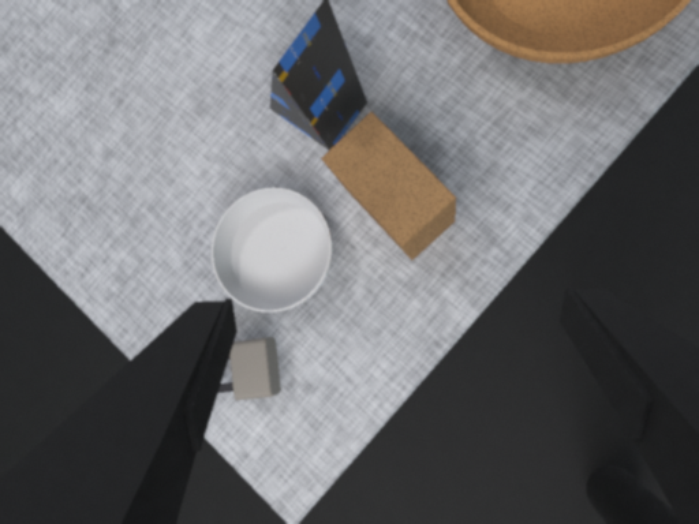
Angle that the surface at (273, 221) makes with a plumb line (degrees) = 90°
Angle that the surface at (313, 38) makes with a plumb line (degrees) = 0°
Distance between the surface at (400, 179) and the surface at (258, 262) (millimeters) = 138 mm
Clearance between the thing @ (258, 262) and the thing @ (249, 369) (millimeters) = 18 mm
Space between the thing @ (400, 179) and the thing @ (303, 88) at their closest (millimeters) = 28 mm
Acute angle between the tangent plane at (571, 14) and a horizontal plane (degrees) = 0°
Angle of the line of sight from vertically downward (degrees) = 12°
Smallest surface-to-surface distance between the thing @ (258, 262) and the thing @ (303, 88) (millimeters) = 40 mm
